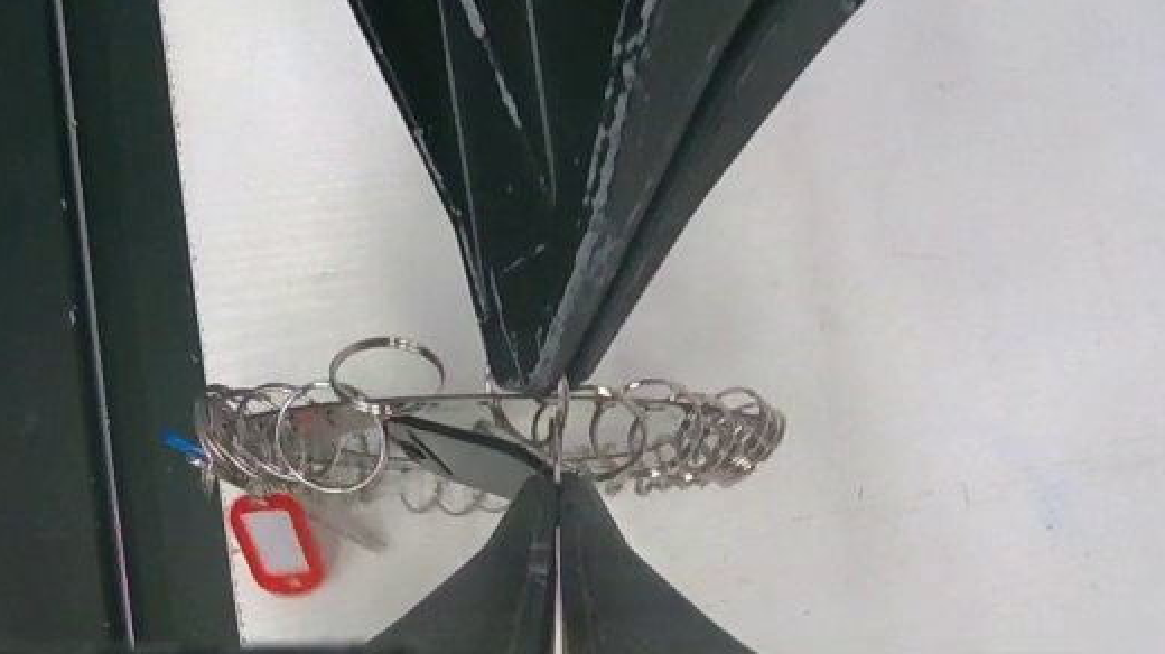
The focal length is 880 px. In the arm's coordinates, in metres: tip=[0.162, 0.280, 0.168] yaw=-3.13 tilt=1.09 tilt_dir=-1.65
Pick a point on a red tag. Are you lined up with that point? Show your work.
Red tag: pixel (272, 529)
Going straight down, the gripper lands at: (484, 538)
Error right in the image ≈ -0.070 m
Error up in the image ≈ 0.002 m
Image right, in the arm's axes = (cos(yaw), sin(yaw)) = (cos(-3.13), sin(-3.13)) = (-1.000, -0.012)
Image up, in the arm's axes = (-sin(yaw), cos(yaw)) = (0.012, -1.000)
Move = error right × image right + error up × image up = -0.070 × (-1.000, -0.012) + 0.002 × (0.012, -1.000) = (0.070, -0.001) m
New position = tip + move = (0.162, 0.280) + (0.070, -0.001) = (0.232, 0.279) m
Length of the move = √(0.070² + (-0.001)²) = 0.070 m
Lined up (within 0.02 m)? 0.070 ≥ 0.02, so no
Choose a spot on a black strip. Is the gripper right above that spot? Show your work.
Black strip: pixel (146, 323)
Going straight down, the gripper lands at: (484, 538)
Error right in the image ≈ -0.115 m
Error up in the image ≈ 0.071 m
Image right, in the arm's axes = (cos(yaw), sin(yaw)) = (cos(-3.13), sin(-3.13)) = (-1.000, -0.012)
Image up, in the arm's axes = (-sin(yaw), cos(yaw)) = (0.012, -1.000)
Move = error right × image right + error up × image up = -0.115 × (-1.000, -0.012) + 0.071 × (0.012, -1.000) = (0.116, -0.070) m
New position = tip + move = (0.162, 0.280) + (0.116, -0.070) = (0.278, 0.210) m
Length of the move = √(0.116² + (-0.070)²) = 0.135 m
Lined up (within 0.02 m)? 0.135 ≥ 0.02, so no
